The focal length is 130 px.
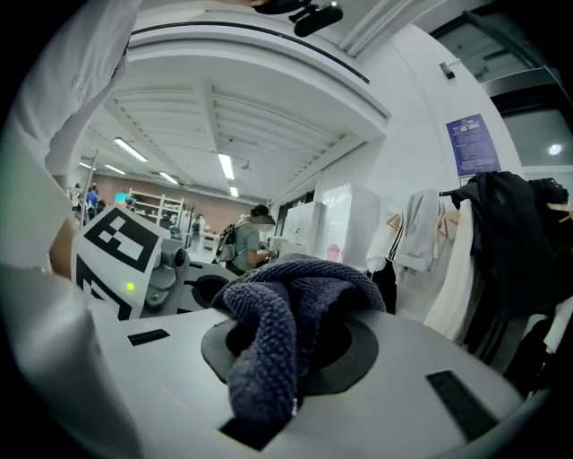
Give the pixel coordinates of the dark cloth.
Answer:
(286, 309)

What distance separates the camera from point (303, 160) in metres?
2.377

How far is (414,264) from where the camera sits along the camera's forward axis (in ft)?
1.613

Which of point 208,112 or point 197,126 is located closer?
point 208,112

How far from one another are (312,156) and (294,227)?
1378 mm

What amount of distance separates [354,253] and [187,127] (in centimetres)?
291.2

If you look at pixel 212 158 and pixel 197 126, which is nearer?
pixel 197 126

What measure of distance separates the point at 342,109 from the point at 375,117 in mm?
389

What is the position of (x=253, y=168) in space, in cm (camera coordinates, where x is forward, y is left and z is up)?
(290.6, 89.3, 137.7)

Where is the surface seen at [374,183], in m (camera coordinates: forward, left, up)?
(1.157, -0.793, 0.430)

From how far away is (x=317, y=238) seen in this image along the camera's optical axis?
52.63 inches

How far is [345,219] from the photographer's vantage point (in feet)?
3.214

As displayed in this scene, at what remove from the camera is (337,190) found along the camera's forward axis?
1.141 metres

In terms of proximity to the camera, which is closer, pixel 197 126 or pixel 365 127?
pixel 365 127

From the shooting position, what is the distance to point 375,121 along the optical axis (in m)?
0.998

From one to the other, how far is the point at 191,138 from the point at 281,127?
1718mm

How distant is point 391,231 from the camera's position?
668mm

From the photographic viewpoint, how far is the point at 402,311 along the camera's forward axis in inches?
26.99
